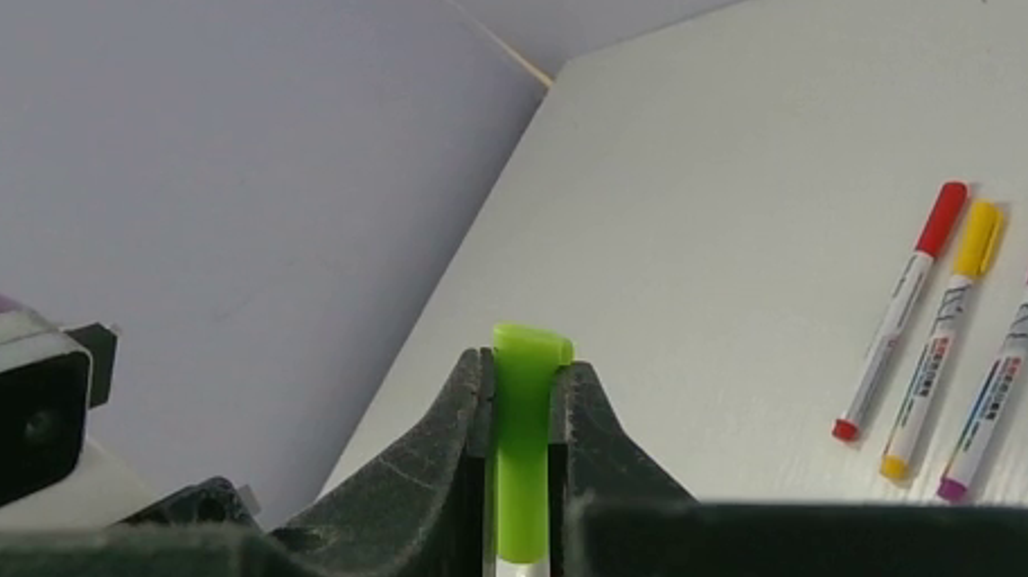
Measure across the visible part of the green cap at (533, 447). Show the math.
Real size ~ 4.0 cm
Endpoints: (533, 330), (533, 560)
Size in the image = 560 - 330 = 230 px
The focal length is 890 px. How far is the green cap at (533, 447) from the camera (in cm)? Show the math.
Distance = focal length * real size / size in the image = 890 * 4.0 / 230 = 15.5 cm
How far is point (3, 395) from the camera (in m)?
0.202
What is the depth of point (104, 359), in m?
0.232
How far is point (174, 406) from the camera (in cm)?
76.2
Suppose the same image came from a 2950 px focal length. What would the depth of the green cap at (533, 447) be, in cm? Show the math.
Distance = focal length * real size / size in the image = 2950 * 4.0 / 230 = 51.3 cm
